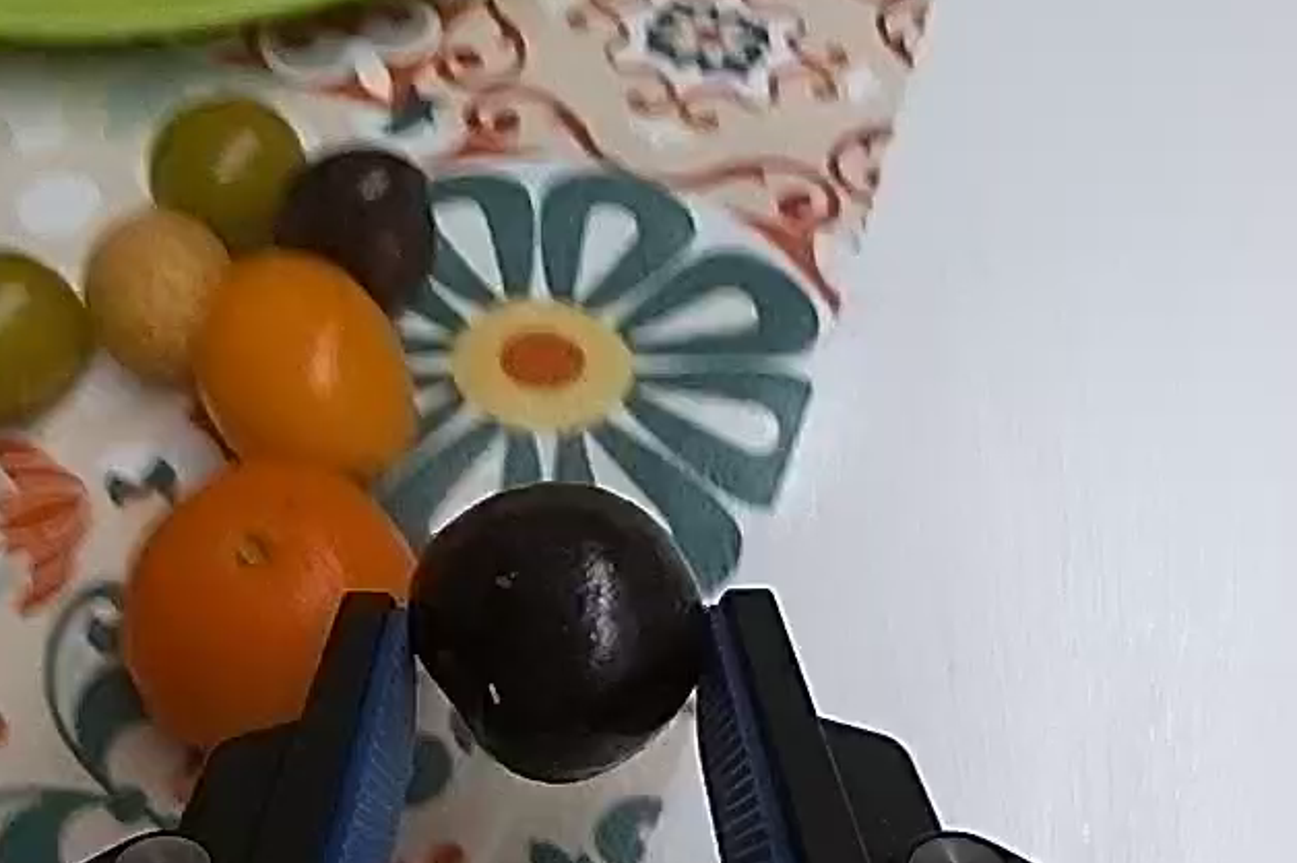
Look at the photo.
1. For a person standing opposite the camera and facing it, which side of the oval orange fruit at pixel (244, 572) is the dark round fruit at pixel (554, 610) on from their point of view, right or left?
left
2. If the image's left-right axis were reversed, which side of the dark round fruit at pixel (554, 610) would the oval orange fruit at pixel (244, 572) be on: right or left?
right
